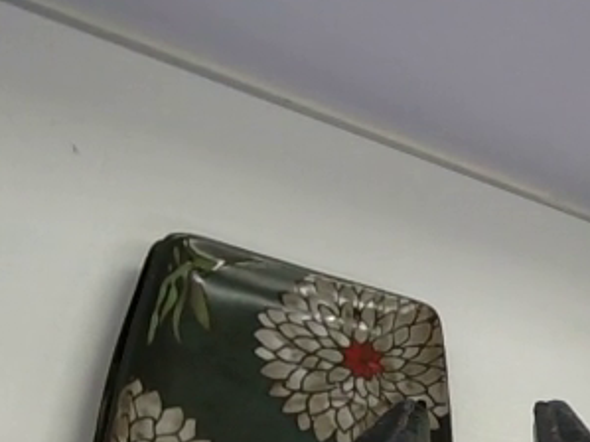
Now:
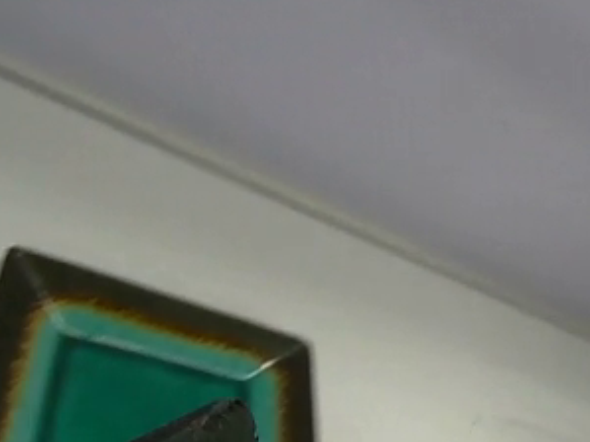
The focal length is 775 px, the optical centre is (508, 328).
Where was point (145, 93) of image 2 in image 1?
[270, 58]
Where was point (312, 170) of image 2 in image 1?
[439, 118]
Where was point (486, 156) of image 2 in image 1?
out of view
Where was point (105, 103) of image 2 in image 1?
[235, 72]
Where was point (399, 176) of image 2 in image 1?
[528, 115]
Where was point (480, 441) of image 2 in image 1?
out of view
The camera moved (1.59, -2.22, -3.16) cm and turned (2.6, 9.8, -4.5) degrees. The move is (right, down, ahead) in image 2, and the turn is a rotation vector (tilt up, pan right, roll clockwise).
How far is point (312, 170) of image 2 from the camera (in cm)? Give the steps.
In image 1: (439, 118)
Lens distortion: small
Without the rotation = (439, 118) rotated by (-2.6, -9.8, 4.5) degrees = (320, 140)
Parallax in y = 140 - 170 = -30 px
Pixels from centre = 140 - 328 = -188 px
Depth = (focal length * move down - pixels from centre * move ahead) / parallax = (775 * (-2.22) - (-188) * (-3.16)) / (-30) = (-1720.5 - 594.08) / (-30) = -2314.58 / (-30) = 77.2 cm
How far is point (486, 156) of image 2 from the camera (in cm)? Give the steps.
In image 1: out of view, so can't triangulate
Estimated depth: about 78.0 cm
